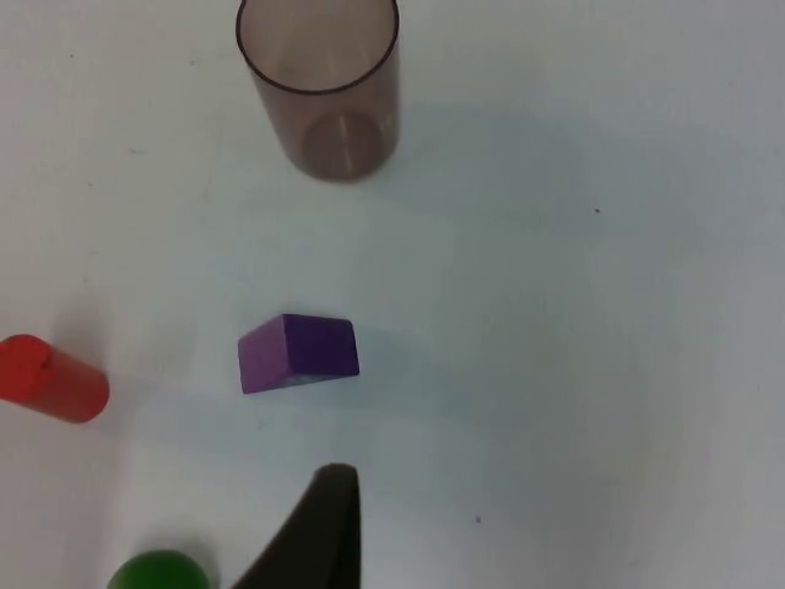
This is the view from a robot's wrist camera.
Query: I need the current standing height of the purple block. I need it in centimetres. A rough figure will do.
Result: 3 cm
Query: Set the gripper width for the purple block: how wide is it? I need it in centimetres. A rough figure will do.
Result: 3 cm
